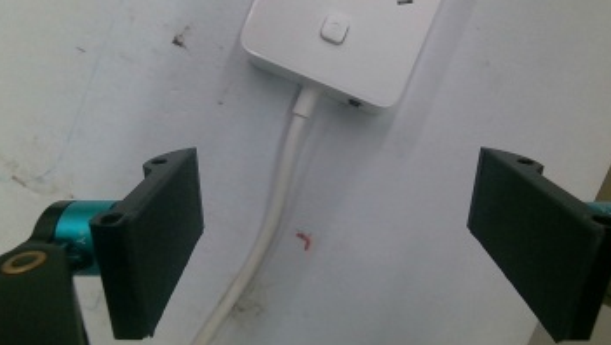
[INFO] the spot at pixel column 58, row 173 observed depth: 22.3 cm.
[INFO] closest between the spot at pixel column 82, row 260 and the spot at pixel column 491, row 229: The spot at pixel column 82, row 260.
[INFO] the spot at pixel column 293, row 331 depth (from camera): 22.5 cm.
